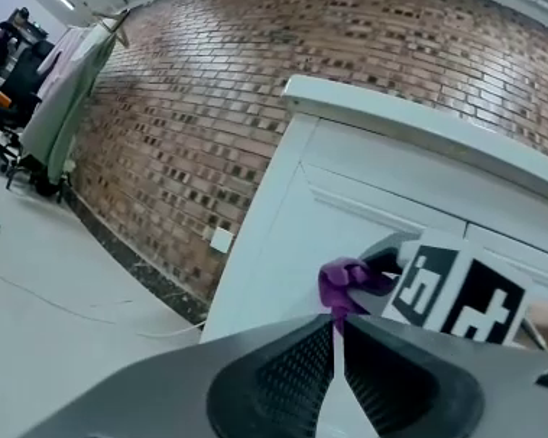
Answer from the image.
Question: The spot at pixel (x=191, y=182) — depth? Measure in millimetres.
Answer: 1062 mm

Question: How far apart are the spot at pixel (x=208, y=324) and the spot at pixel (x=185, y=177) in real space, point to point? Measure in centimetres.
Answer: 86.7 cm

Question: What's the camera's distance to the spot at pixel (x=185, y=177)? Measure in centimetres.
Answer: 108.3 cm

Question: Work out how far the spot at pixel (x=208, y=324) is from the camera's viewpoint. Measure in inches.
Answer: 14.6 in

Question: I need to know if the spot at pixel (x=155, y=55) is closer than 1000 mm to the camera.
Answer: no

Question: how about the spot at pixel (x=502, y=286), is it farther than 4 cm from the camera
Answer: yes

